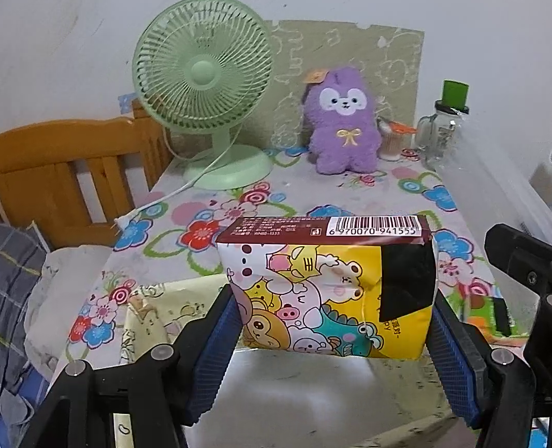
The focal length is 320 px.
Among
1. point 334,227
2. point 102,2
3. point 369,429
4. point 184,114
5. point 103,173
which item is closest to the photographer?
point 334,227

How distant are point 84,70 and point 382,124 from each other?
701 mm

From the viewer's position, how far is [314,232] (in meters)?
0.103

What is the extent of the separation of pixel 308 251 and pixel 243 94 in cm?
40.2

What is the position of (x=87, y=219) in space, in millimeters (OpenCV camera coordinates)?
(-541, -6, 796)

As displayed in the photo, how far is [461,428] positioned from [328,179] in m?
0.460

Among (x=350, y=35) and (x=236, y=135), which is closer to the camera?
(x=350, y=35)

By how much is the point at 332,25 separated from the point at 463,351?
65.6cm

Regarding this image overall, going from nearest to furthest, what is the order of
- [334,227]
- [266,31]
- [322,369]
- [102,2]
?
[334,227] < [322,369] < [266,31] < [102,2]

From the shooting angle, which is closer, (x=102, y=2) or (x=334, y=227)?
(x=334, y=227)

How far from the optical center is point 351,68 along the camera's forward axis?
0.593 m

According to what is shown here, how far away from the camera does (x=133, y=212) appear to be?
0.495m

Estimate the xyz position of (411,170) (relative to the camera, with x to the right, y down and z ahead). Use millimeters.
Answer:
(268, -105, 588)

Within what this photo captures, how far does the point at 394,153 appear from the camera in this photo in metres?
0.630

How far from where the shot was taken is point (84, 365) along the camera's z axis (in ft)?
0.241

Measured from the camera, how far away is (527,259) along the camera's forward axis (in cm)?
8.7

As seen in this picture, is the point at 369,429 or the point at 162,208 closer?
the point at 369,429

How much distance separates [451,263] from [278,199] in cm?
28.5

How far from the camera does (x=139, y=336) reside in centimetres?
20.0

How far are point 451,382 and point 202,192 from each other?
52.2cm

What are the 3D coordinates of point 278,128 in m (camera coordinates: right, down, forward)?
(0.003, -0.210, 0.685)

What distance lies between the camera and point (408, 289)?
94 mm

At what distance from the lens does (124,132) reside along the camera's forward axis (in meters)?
0.641
